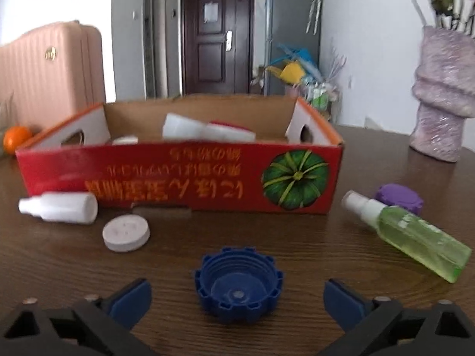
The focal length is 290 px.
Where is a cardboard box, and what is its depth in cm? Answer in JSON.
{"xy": [288, 171], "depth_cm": 24.2}
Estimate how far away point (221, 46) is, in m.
4.085
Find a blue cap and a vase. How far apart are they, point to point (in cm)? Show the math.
Blue cap: at (238, 284), depth ≈ 17.6 cm
Vase: at (447, 85), depth ≈ 35.3 cm
Gap in the image plane ≈ 43.5 cm
Depth gap = 35.3 − 17.6 = 17.7 cm
Straight-line distance = √(gap in the image plane² + depth gap²) = √(43.5² + 17.7²) = 47.0 cm
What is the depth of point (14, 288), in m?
0.174
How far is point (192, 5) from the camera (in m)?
3.714
